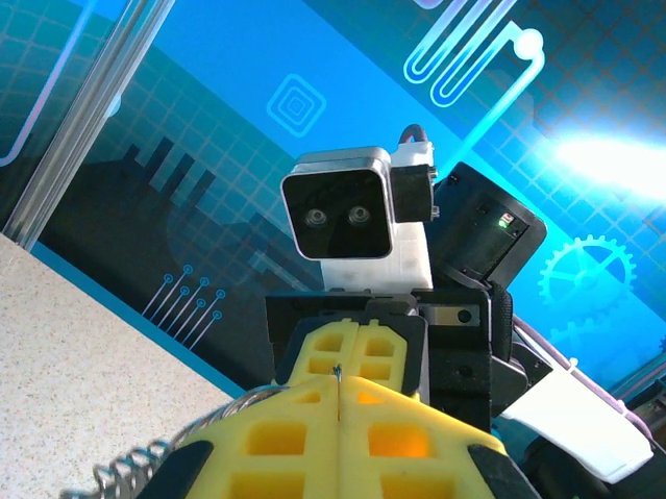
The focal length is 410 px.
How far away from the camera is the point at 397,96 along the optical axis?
2.014ft

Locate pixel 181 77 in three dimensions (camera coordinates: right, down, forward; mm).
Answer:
(-237, -270, 633)

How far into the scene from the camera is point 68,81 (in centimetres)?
58.7

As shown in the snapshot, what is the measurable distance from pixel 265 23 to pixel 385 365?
60.7cm

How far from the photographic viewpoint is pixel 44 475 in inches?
17.88

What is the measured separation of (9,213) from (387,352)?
0.787m

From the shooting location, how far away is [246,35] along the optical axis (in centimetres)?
60.7

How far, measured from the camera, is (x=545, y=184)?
2.083ft

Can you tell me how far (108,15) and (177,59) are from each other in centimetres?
10.2

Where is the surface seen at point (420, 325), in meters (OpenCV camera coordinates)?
(0.032, 0.028, 0.150)

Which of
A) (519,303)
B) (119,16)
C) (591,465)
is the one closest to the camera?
(591,465)

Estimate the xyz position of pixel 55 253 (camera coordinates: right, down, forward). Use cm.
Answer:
(-51.0, 0.8, 73.9)

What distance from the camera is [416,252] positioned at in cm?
17.6

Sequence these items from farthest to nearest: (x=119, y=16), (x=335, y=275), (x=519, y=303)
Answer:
(x=519, y=303)
(x=119, y=16)
(x=335, y=275)

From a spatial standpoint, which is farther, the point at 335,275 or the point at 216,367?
the point at 216,367

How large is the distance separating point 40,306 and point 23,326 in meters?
0.048

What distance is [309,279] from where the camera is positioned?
2.351ft

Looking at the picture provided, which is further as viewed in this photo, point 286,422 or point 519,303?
point 519,303

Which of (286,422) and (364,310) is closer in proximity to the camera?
(286,422)

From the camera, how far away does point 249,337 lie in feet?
2.490

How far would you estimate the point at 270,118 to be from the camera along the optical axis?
0.640m

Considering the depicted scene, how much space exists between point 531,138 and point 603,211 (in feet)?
0.562

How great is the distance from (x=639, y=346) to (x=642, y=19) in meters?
0.519
